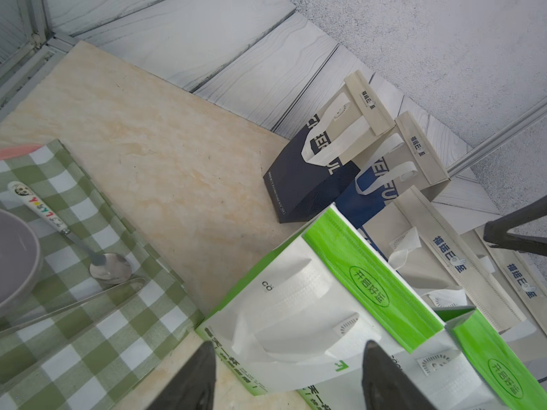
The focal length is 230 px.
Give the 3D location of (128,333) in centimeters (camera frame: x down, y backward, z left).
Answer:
(13.9, -26.5, 16.7)

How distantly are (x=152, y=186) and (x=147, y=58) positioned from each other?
11.54 inches

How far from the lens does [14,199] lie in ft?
0.920

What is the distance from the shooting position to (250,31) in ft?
1.621

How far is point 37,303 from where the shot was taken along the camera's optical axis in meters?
0.244

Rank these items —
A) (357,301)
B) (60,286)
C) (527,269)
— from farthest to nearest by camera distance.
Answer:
(527,269)
(60,286)
(357,301)

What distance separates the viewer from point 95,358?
0.793ft

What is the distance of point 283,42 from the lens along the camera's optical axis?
1.691 ft

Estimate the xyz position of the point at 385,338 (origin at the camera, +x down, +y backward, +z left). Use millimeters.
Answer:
(94, -165, -84)

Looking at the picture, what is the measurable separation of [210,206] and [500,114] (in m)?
0.881

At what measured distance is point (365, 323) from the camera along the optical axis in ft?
0.551

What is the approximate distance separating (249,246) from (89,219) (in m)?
0.229

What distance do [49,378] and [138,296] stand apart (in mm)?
94

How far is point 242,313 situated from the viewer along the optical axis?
0.217m

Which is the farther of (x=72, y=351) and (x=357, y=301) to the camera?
(x=72, y=351)

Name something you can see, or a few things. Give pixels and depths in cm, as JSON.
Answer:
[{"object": "spoon", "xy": [64, 231], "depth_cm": 28.6}, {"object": "checked cloth", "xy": [95, 330], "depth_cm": 25.3}]

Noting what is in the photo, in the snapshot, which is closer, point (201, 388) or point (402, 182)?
point (201, 388)

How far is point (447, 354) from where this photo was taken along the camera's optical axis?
191mm
